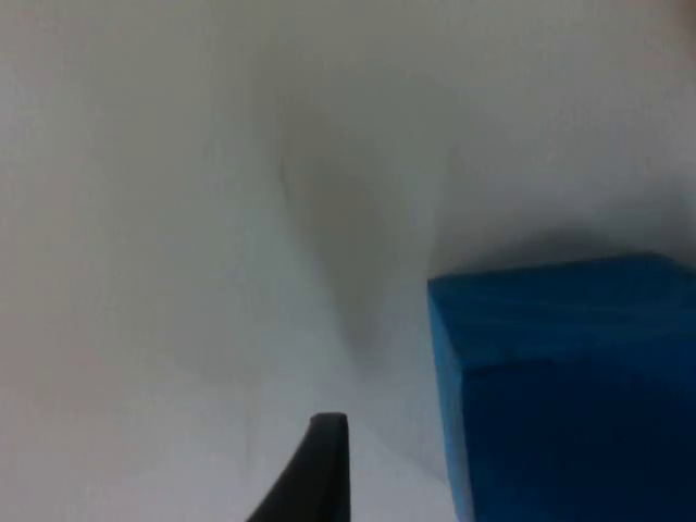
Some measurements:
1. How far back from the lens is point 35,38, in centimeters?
Approximately 14.3 cm.
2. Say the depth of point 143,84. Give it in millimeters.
That's 143 mm.
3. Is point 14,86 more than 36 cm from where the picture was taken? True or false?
False
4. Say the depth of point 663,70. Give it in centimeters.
Approximately 13.7 cm.
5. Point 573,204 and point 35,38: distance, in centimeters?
That's roughly 12.0 cm.
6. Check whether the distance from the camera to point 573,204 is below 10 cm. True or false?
False
